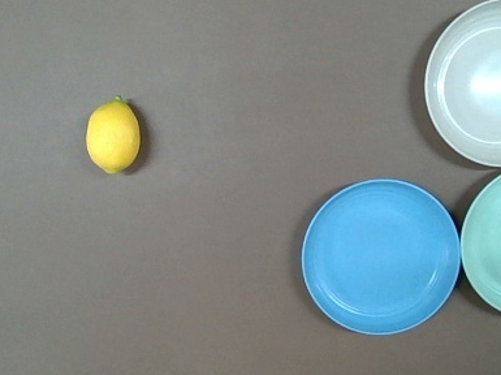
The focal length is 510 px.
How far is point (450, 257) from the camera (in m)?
0.631
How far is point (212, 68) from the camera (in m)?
0.629
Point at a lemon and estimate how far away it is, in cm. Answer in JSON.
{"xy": [115, 139], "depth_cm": 58.5}
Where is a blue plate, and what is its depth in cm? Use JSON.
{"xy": [380, 254], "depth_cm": 64.7}
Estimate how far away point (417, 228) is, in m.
0.640
